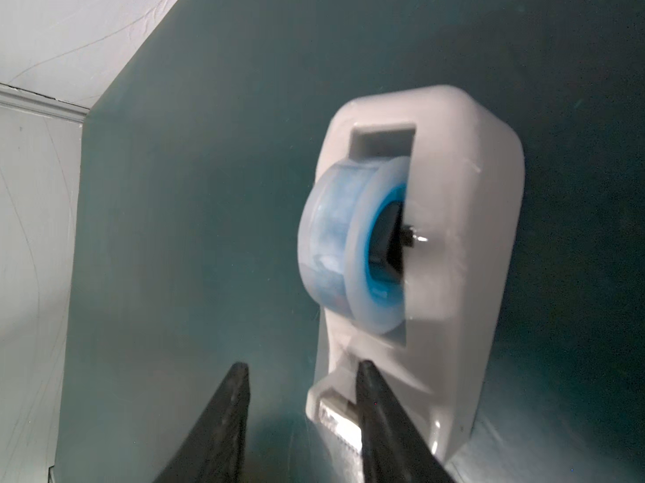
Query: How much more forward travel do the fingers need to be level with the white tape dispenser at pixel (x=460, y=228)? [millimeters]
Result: 7 mm
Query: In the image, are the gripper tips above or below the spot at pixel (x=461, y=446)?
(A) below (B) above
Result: B
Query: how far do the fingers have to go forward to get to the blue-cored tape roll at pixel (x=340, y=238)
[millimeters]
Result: 10 mm
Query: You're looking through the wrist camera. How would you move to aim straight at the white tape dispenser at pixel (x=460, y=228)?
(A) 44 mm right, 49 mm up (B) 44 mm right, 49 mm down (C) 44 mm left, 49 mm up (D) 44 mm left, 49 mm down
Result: A
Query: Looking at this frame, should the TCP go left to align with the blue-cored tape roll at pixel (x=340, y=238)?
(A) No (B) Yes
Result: A
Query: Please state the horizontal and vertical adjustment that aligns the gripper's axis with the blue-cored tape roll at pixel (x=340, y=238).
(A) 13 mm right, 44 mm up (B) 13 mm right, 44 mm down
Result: A
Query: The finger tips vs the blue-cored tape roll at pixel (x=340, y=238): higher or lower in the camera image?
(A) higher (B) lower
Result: B
